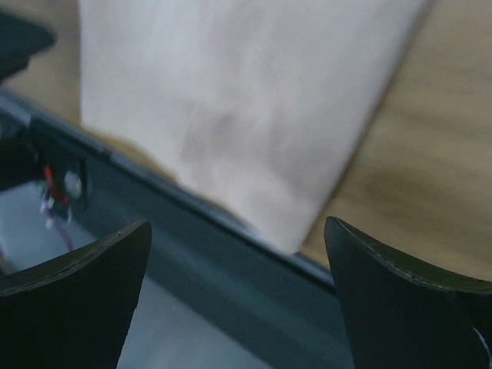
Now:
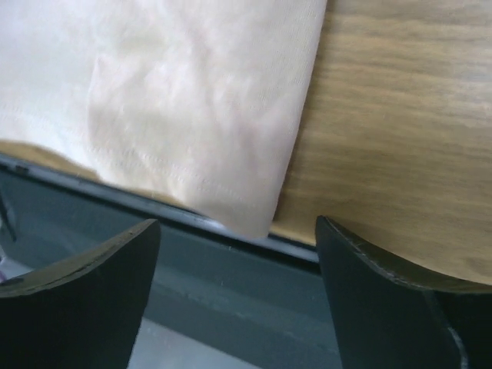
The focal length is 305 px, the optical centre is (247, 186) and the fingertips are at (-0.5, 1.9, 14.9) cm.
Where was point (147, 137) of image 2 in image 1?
[221, 160]
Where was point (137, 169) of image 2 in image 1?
[207, 180]
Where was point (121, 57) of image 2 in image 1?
[217, 103]
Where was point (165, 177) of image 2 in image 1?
[228, 190]
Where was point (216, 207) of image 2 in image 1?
[261, 220]
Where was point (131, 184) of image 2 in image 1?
[200, 189]
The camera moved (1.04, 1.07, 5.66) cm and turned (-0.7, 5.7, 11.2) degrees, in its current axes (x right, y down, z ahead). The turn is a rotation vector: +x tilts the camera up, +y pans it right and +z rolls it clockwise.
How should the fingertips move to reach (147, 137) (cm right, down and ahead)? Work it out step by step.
Same point in image 1: (221, 160)
Lens distortion: small
Without the rotation = (221, 160) rotated by (0.7, -5.7, -11.2) degrees = (185, 164)
Shift in x = 185 - 147 = 38 px
Pixels from centre = 185 - 247 = -62 px
Depth = (focal length * move right - pixels from centre * move ahead) / shift = (305 * 1.04 - (-62) * 5.66) / 38 = (317.2 - (-350.92)) / 38 = 668.12 / 38 = 17.6 cm
Right of the camera = (x - centre x) * depth / focal length = (147 - 247) * 17.6 / 305 = -5.8 cm
Down from the camera = (y - centre y) * depth / focal length = (137 - 186) * 17.6 / 305 = -2.8 cm
Offset = (right, down, depth) - fingertips = (-5.8, -2.8, 17.6) - (-0.5, 1.9, 14.9) = (-5.3, -4.7, 2.7) cm
Between the fingers? no
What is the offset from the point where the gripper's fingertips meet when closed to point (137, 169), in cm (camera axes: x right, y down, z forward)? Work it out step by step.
Same point in image 1: (207, 180)
Lens distortion: small
Without the rotation = (207, 180) rotated by (0.7, -5.7, -11.2) degrees = (175, 187)
Shift in x = 175 - 137 = 38 px
Pixels from centre = 175 - 247 = -72 px
Depth = (focal length * move right - pixels from centre * move ahead) / shift = (305 * 1.04 - (-72) * 5.66) / 38 = (317.2 - (-407.52)) / 38 = 724.72 / 38 = 19.1 cm
Right of the camera = (x - centre x) * depth / focal length = (137 - 247) * 19.1 / 305 = -6.9 cm
Down from the camera = (y - centre y) * depth / focal length = (169 - 186) * 19.1 / 305 = -1.1 cm
Offset = (right, down, depth) - fingertips = (-6.9, -1.1, 19.1) - (-0.5, 1.9, 14.9) = (-6.4, -3.0, 4.2) cm
Between the fingers? no
